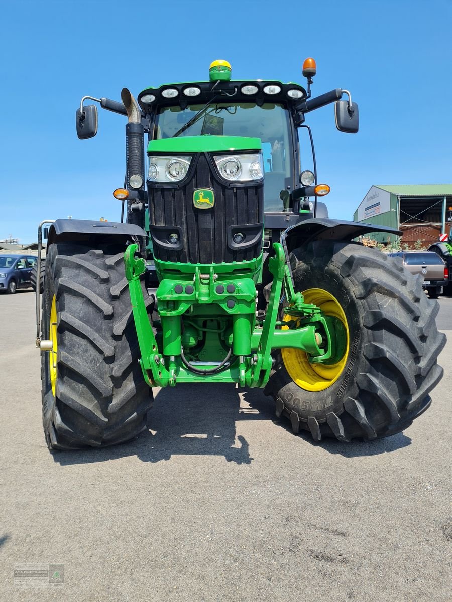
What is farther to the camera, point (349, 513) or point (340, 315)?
point (340, 315)

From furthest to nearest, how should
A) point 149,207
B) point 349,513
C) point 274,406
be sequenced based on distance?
point 274,406
point 149,207
point 349,513

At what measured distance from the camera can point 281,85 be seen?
3967 millimetres

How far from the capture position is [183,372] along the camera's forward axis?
2.88 meters

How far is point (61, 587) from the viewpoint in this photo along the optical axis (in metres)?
1.90

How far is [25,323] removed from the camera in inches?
392

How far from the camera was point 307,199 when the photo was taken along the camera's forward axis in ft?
14.2

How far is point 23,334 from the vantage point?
845 cm

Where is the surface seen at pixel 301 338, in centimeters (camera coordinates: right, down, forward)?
(52, 26, 314)

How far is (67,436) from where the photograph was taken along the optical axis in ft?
9.62

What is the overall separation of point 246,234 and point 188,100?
1770 mm

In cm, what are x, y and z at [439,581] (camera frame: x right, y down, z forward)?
(90, 118, 193)

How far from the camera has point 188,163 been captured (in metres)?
2.75

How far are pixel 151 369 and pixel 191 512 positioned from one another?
837mm

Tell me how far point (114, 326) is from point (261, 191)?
4.17ft

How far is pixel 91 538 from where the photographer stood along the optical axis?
2.23m

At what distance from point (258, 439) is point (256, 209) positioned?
1.72 meters

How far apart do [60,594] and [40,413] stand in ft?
8.09

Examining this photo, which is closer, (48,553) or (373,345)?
(48,553)

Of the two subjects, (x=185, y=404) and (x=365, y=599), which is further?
(x=185, y=404)

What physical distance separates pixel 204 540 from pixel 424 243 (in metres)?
40.1

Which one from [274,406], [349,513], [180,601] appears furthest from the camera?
[274,406]

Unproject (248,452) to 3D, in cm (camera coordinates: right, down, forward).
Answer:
(16, 106, 321)
